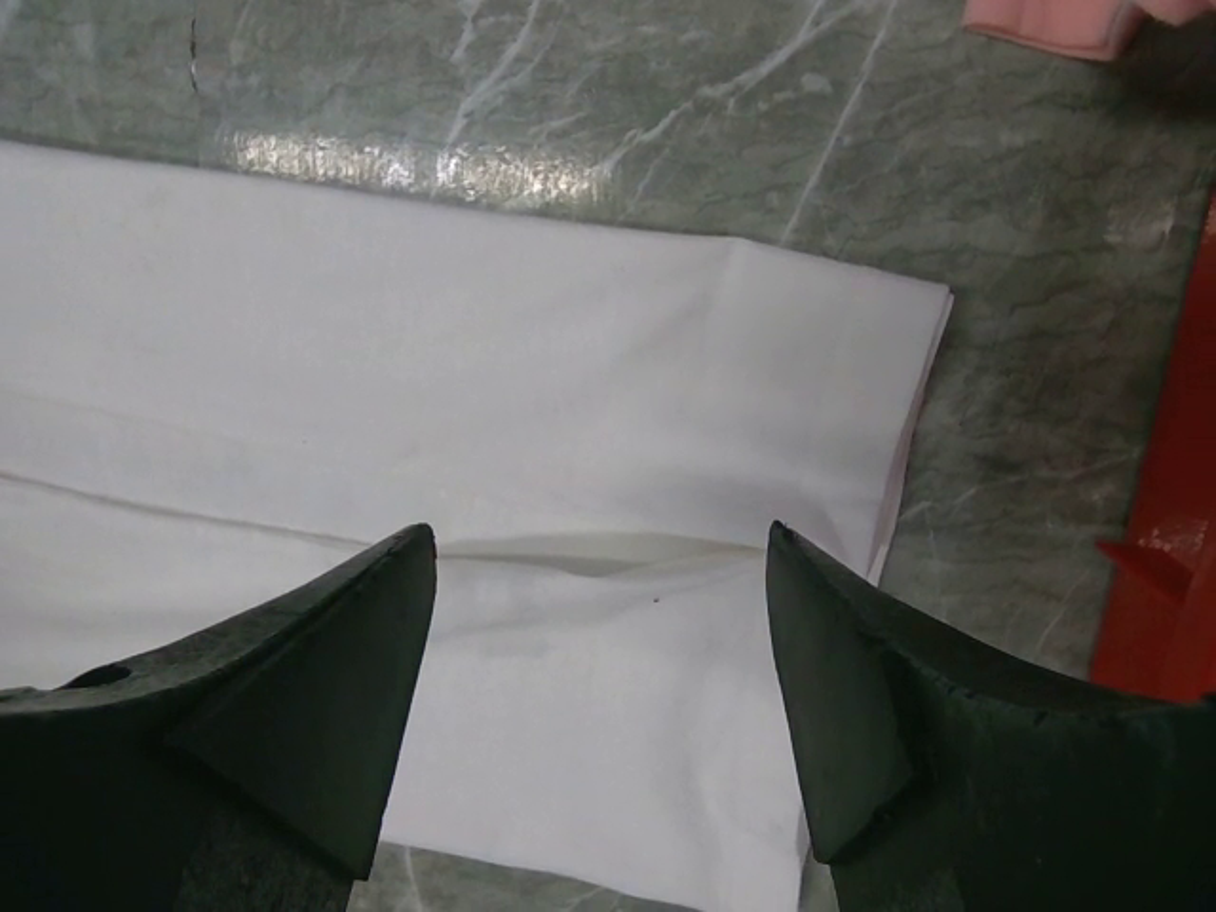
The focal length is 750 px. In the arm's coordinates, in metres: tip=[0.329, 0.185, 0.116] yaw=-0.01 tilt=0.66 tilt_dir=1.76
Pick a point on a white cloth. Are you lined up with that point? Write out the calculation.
White cloth: at (259, 375)
Spot straight below the gripper: (658, 437)
Offset right in the picture ≈ -0.140 m
Offset up in the picture ≈ 0.019 m
Picture right, in the arm's axes = (cos(yaw), sin(yaw)) = (cos(-0.01), sin(-0.01)) = (1.000, -0.010)
Picture up, in the arm's axes = (-sin(yaw), cos(yaw)) = (0.010, 1.000)
Move = offset right × picture right + offset up × picture up = -0.140 × (1.000, -0.010) + 0.019 × (0.010, 1.000) = (-0.140, 0.020) m
New position = tip + move = (0.329, 0.185) + (-0.140, 0.020) = (0.189, 0.205) m
Distance to move = √((-0.140)² + 0.020²) = 0.141 m
Lined up (within 0.02 m)? 0.141 ≥ 0.02, so no
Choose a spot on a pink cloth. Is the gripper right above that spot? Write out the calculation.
Pink cloth: at (1091, 29)
Spot straight below the gripper: (658, 437)
Offset right in the picture ≈ 0.117 m
Offset up in the picture ≈ 0.117 m
Picture right, in the arm's axes = (cos(yaw), sin(yaw)) = (cos(-0.01), sin(-0.01)) = (1.000, -0.010)
Picture up, in the arm's axes = (-sin(yaw), cos(yaw)) = (0.010, 1.000)
Move = offset right × picture right + offset up × picture up = 0.117 × (1.000, -0.010) + 0.117 × (0.010, 1.000) = (0.118, 0.116) m
New position = tip + move = (0.329, 0.185) + (0.118, 0.116) = (0.447, 0.301) m
Distance to move = √(0.118² + 0.116²) = 0.165 m
Lined up (within 0.02 m)? 0.165 ≥ 0.02, so no
